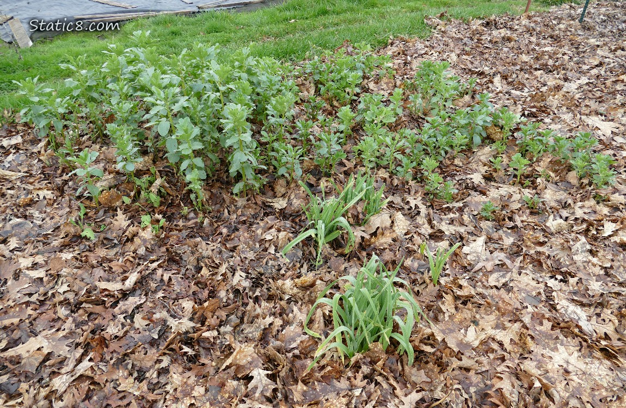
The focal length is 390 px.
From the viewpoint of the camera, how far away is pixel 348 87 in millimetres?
4906

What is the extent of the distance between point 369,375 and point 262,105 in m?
2.86

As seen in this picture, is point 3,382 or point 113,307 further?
point 113,307

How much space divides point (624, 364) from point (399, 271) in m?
1.49

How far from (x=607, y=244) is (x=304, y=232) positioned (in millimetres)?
2549

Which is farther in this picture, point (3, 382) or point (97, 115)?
point (97, 115)

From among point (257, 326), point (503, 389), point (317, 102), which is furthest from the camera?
point (317, 102)

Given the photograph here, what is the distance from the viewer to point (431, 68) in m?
4.81

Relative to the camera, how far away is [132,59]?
3842 millimetres

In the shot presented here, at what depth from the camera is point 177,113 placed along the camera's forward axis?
4.02 metres

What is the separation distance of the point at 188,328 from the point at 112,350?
0.47 metres

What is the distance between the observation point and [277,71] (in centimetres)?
435

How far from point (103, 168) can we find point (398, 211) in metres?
2.91

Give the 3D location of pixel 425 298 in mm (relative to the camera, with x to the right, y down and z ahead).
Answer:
(826, 698, 2861)

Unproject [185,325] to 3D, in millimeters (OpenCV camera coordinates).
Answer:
(-872, 827, 2660)

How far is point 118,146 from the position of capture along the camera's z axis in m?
3.28

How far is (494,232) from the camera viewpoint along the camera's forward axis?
3484mm

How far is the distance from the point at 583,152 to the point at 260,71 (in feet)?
11.1

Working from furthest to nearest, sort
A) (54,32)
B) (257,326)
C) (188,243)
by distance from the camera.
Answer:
(54,32) → (188,243) → (257,326)

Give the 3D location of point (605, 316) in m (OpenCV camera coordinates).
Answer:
(2.02, 0.78, 2.70)

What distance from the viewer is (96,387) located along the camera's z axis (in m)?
2.34

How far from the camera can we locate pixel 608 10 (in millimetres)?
9383
